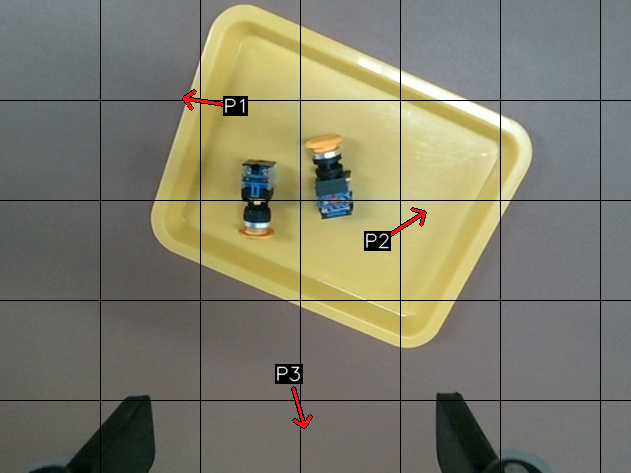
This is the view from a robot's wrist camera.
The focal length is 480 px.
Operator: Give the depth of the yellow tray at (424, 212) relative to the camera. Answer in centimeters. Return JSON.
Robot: {"estimate_cm": 50.6}
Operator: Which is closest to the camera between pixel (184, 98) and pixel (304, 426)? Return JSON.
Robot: {"estimate": "pixel (184, 98)"}
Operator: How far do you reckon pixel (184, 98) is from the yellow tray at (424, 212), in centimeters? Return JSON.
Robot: {"estimate_cm": 27.7}
